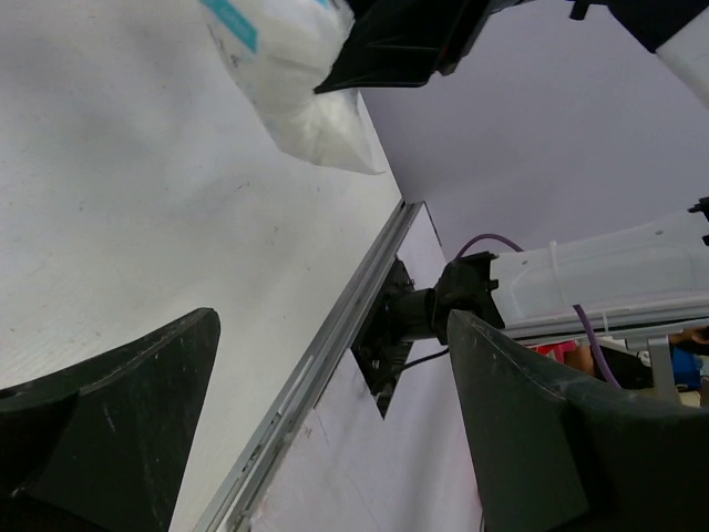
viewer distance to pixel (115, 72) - 11.2 inches
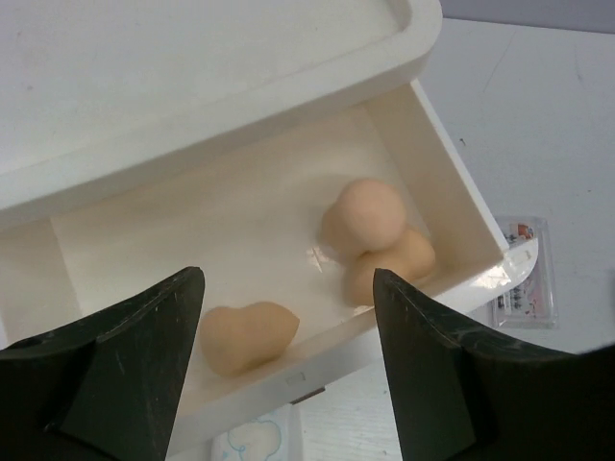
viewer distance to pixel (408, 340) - 4.0 inches
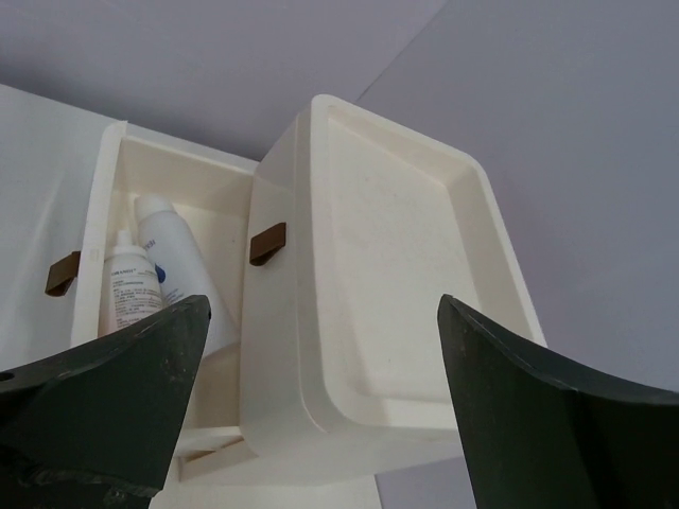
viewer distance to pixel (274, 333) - 9.9 inches
